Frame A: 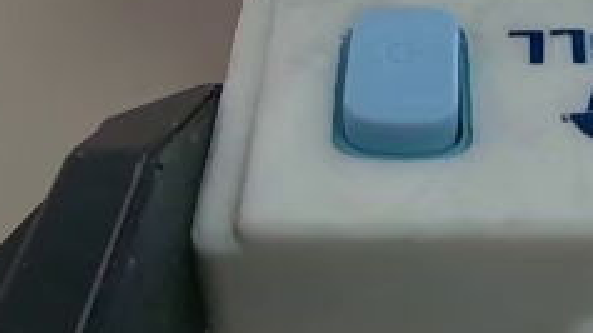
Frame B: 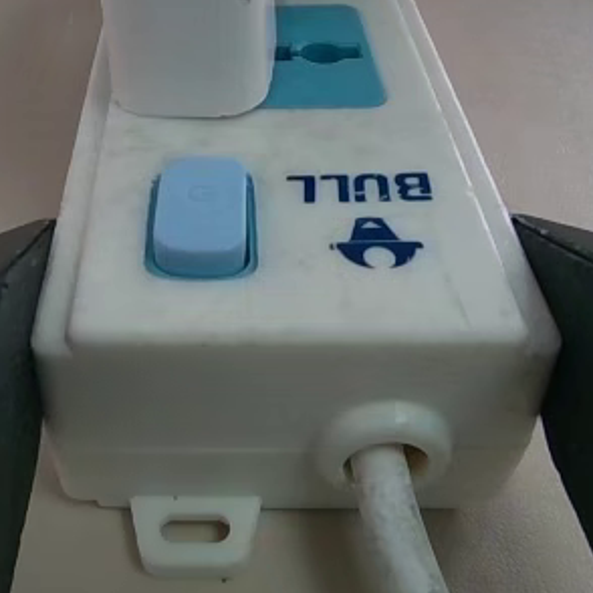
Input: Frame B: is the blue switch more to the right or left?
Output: Left.
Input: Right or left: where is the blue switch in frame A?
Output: Right.
